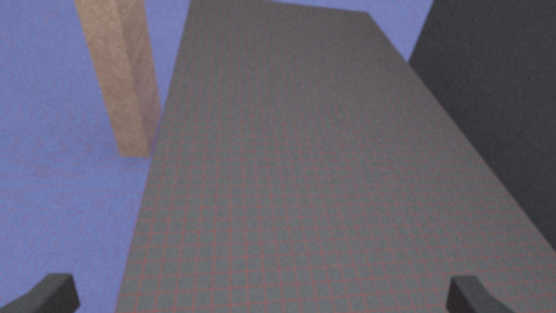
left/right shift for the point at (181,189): Left 0.136 m
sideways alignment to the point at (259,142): Left 0.049 m
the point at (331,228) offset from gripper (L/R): Right 0.052 m
